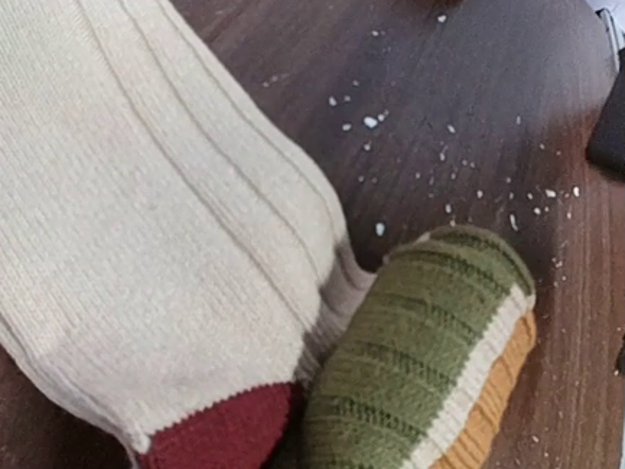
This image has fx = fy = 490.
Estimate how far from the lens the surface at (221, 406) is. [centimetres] ~8.3 cm
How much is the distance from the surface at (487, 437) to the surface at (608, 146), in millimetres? ~66 mm
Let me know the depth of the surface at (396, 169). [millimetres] ~160 mm
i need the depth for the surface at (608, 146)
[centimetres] ~8.5 cm
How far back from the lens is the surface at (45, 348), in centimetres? ~7.8 cm
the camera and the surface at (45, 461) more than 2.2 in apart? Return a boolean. True
